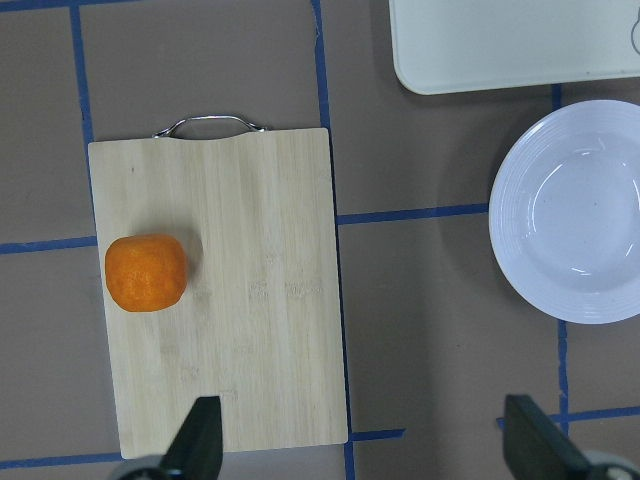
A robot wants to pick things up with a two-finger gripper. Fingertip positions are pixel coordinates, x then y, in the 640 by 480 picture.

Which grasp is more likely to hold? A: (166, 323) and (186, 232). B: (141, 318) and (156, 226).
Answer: B

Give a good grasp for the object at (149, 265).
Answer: [[101, 274], [195, 268]]

